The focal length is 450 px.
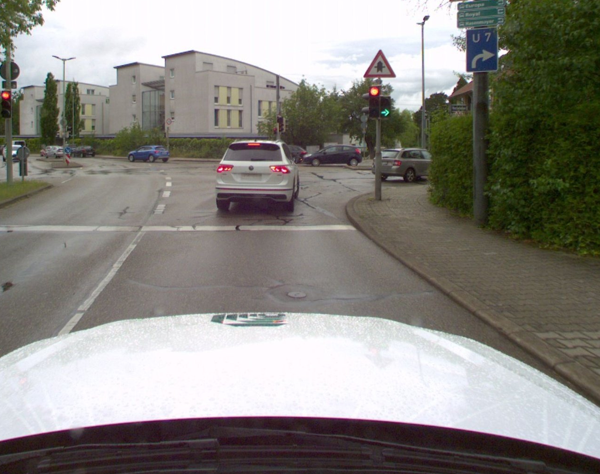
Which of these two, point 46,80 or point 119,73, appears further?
point 46,80

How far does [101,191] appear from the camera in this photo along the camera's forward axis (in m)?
13.5

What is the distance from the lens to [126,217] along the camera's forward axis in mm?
9201

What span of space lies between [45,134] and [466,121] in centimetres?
7529

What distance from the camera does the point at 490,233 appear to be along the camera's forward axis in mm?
7805

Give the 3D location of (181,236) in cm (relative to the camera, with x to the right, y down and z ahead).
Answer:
(-200, -1, 746)

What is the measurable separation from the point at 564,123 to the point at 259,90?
5406 centimetres

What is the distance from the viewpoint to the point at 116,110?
63.3 metres

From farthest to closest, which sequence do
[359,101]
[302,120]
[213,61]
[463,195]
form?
[359,101], [213,61], [302,120], [463,195]

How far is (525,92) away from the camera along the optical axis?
24.8ft

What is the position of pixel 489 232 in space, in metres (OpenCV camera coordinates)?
(3.01, -0.14, 7.98)

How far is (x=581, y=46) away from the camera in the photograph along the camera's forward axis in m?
6.14

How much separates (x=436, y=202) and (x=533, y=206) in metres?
3.98

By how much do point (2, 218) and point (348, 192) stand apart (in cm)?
1003

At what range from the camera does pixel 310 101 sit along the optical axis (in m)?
38.8

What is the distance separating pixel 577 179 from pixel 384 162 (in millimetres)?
13788

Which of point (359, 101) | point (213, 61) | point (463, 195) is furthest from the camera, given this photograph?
point (359, 101)

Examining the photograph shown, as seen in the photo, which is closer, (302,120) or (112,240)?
(112,240)

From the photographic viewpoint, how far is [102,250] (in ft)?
21.1

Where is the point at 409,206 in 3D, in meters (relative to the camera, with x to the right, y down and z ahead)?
(2.43, -0.74, 10.85)

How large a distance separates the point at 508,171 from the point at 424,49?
22321mm

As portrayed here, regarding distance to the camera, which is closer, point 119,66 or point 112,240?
point 112,240

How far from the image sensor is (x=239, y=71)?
56767mm
